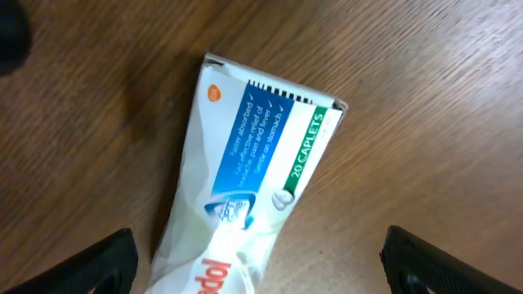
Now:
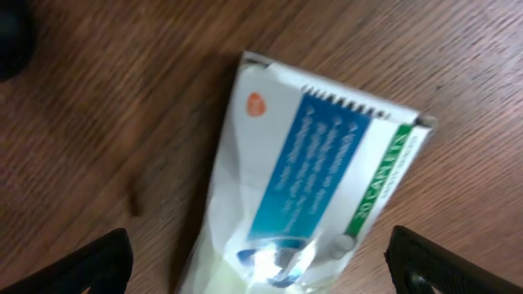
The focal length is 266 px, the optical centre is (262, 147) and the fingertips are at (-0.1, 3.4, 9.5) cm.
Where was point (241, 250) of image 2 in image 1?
[207, 204]
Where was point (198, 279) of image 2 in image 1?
[175, 231]
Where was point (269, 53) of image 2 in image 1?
[228, 53]
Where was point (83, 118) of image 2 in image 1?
[74, 106]
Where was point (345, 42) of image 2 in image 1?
[287, 46]
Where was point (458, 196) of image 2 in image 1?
[384, 167]
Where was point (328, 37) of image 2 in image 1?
[274, 41]
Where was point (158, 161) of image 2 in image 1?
[138, 143]
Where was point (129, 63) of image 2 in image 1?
[113, 60]
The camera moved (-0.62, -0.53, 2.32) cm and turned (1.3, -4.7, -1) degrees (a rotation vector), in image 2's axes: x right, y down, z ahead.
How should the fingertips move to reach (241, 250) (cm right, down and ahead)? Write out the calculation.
Match in image 1: (207, 204)
Lens distortion: small
Without the rotation = (207, 204) rotated by (-1.3, 4.7, 1) degrees = (228, 209)
Shift in y = 209 - 250 = -41 px
Pixels from centre = 209 - 147 = 62 px
Depth = (focal length * move down - pixels from centre * move ahead) / shift = (266 * (-0.53) - 62 * 2.32) / (-41) = (-140.98 - 143.84) / (-41) = -284.82 / (-41) = 6.9 cm
Right of the camera = (x - centre x) * depth / focal length = (241 - 262) * 6.9 / 266 = -0.5 cm
Down from the camera = (y - centre y) * depth / focal length = (250 - 147) * 6.9 / 266 = 2.7 cm
Offset = (right, down, depth) - fingertips = (-0.5, 2.7, 6.9) - (-0.1, 3.4, 9.5) = (-0.4, -0.7, -2.6) cm
If I closed now, would that point be between the fingertips? maybe
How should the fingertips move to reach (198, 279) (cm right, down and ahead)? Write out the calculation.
Match in image 1: (175, 231)
Lens distortion: small
Without the rotation = (175, 231) rotated by (-1.3, 4.7, 1) degrees = (197, 234)
Shift in y = 234 - 279 = -45 px
Pixels from centre = 234 - 147 = 87 px
Depth = (focal length * move down - pixels from centre * move ahead) / shift = (266 * (-0.53) - 87 * 2.32) / (-45) = (-140.98 - 201.84) / (-45) = -342.82 / (-45) = 7.6 cm
Right of the camera = (x - centre x) * depth / focal length = (198 - 262) * 7.6 / 266 = -1.8 cm
Down from the camera = (y - centre y) * depth / focal length = (279 - 147) * 7.6 / 266 = 3.8 cm
Offset = (right, down, depth) - fingertips = (-1.8, 3.8, 7.6) - (-0.1, 3.4, 9.5) = (-1.7, 0.4, -1.9) cm
If I closed now, would that point be between the fingertips? yes
